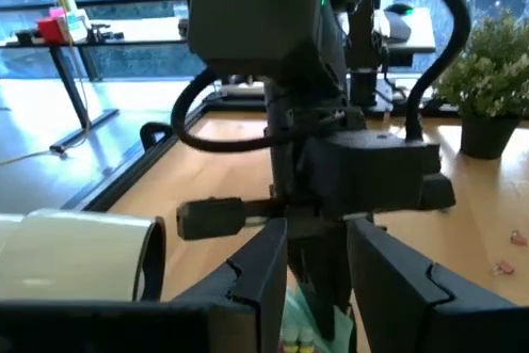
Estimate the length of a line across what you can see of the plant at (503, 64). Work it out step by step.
True size ≈ 13.5 cm
Opposite edges: (500, 16), (508, 113)
Size in the image = √((508 − 500)² + (113 − 16)²) = 97 px
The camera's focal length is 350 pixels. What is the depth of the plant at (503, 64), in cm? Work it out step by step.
Depth = focal length × true size / size in the image = 350 × 13.5 / 97 = 48.7 cm
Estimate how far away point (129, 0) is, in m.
3.309
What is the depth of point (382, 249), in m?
0.082
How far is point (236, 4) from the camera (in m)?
0.144
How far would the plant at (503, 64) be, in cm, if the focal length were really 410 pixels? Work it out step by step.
Depth = focal length × true size / size in the image = 410 × 13.5 / 97 = 57.1 cm
